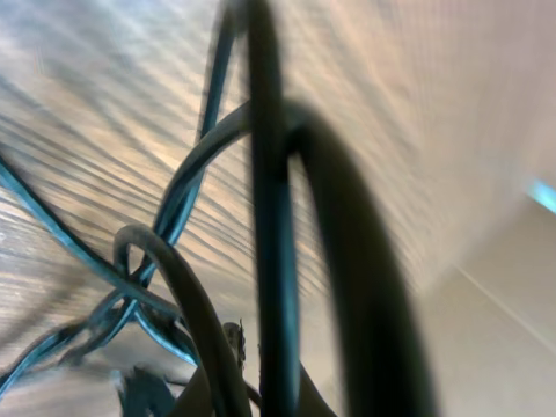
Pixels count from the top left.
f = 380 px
<question>ok so point 411,176 and point 45,31, which one is further away from the camera in this shot
Reply in plain English.</question>
<answer>Point 411,176 is farther.</answer>
<question>Say which is nearer to the lens: point 11,331 or point 66,26. Reply in plain English.</question>
<answer>Pretty sure it's point 66,26.</answer>
<question>Find the distance between point 78,163 and the camera. In mm, please. Reply in plain English.</question>
<answer>The depth is 139 millimeters.</answer>
<question>Looking at this photo, is point 86,270 or point 544,162 farther from where the picture was taken? Reply in plain English.</question>
<answer>Point 544,162 is the more distant one.</answer>
